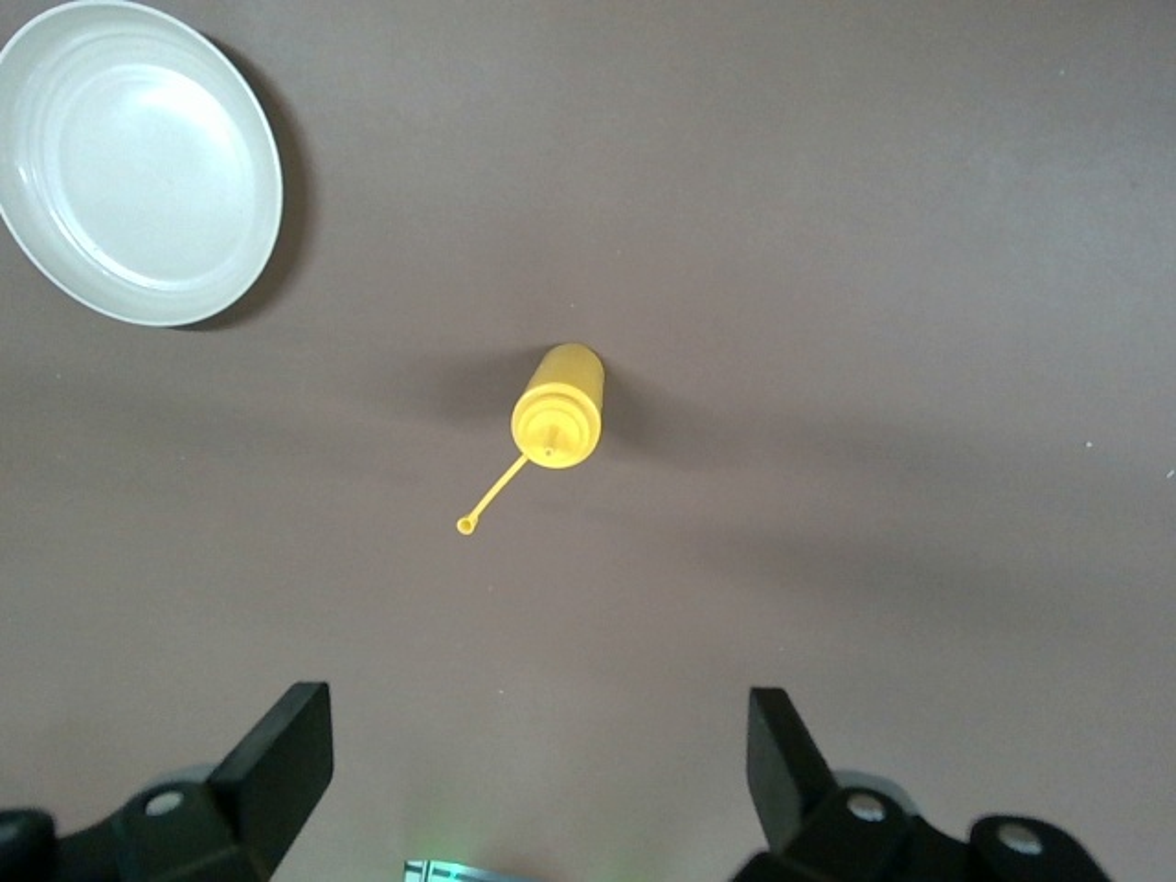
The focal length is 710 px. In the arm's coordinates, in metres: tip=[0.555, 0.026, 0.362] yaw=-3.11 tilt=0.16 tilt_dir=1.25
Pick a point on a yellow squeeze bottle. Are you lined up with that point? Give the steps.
Yellow squeeze bottle: pixel (557, 412)
Where the gripper would land: (589, 451)
Error right in the image ≈ -0.016 m
Error up in the image ≈ 0.021 m
Image right, in the arm's axes = (cos(yaw), sin(yaw)) = (cos(-3.11), sin(-3.11)) = (-1.000, -0.032)
Image up, in the arm's axes = (-sin(yaw), cos(yaw)) = (0.032, -1.000)
Move = error right · image right + error up · image up = -0.016 · (-1.000, -0.032) + 0.021 · (0.032, -1.000) = (0.017, -0.020) m
Goal = tip + move = (0.555, 0.026) + (0.017, -0.020) = (0.572, 0.006) m
Length of the move = √(0.017² + (-0.020)²) = 0.026 m
Lined up (within 0.02 m)? 0.026 ≥ 0.02, so no
